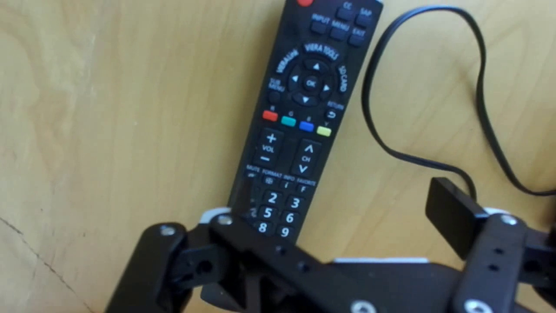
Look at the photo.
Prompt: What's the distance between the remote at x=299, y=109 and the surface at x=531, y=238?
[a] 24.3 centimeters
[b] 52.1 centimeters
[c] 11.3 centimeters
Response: [c]

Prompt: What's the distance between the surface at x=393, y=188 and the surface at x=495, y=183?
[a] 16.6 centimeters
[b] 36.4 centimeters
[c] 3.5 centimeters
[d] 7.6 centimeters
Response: [d]

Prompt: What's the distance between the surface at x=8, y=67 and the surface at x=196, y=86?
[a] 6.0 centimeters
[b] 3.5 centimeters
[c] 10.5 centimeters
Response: [c]

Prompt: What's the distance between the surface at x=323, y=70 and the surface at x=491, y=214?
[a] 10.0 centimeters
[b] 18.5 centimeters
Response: [a]

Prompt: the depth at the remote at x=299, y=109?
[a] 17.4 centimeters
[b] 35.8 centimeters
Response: [a]

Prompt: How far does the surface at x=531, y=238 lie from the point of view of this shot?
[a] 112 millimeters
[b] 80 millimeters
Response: [a]

